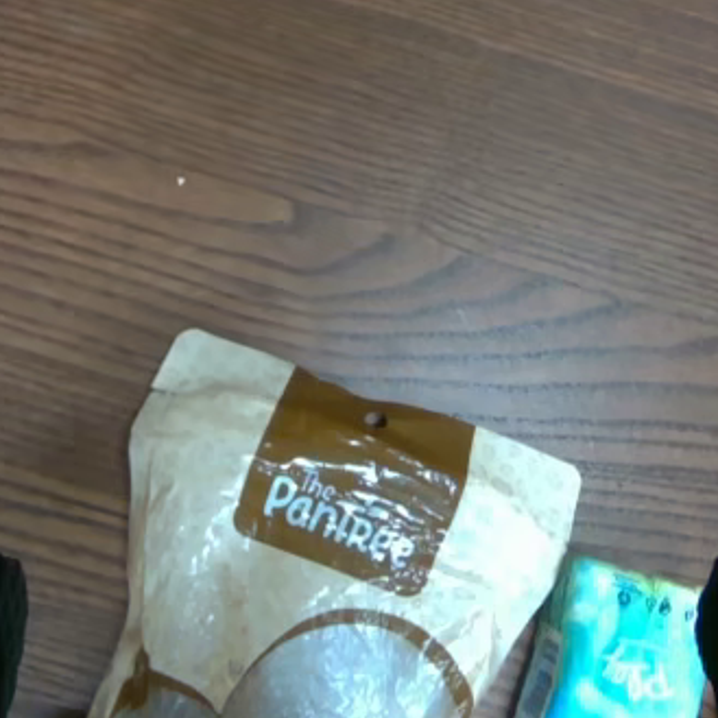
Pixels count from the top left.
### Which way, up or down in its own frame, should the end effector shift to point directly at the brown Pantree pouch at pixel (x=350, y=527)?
Down

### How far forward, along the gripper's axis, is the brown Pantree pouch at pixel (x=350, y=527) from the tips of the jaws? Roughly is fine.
11 cm

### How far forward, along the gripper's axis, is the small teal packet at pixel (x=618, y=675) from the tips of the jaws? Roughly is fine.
9 cm

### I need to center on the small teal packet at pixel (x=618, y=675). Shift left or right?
Right

